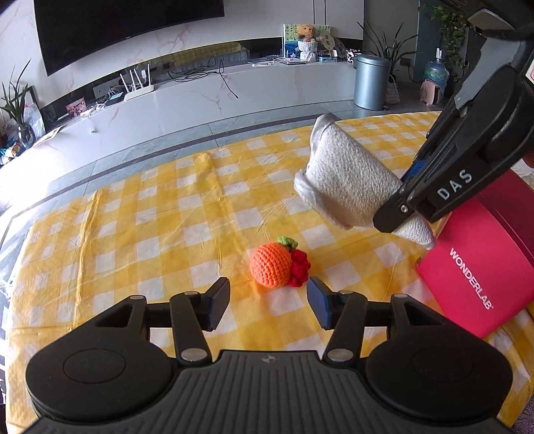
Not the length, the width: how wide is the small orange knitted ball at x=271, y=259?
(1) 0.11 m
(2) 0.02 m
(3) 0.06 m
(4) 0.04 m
(4) 0.04 m
